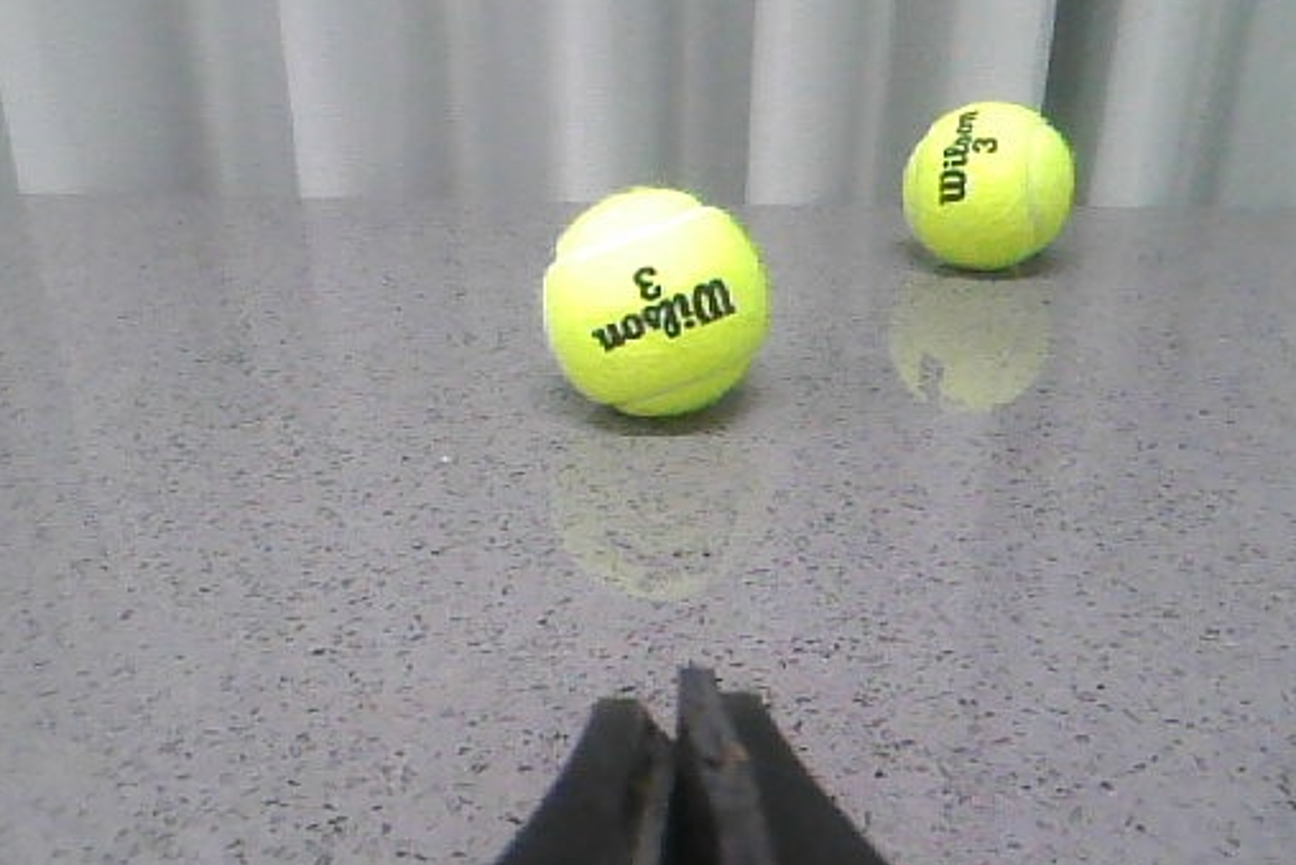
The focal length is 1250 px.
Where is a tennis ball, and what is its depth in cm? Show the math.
Location: (654, 281)
Opposite edges: (655, 190), (655, 414)
Apparent size = 414 - 190 = 224 px
True size ≈ 6.6 cm
Distance = focal length * true size / apparent size = 1250 * 6.6 / 224 = 36.8 cm
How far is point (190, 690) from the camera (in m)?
0.26
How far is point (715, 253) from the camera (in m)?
0.36
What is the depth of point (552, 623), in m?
0.28
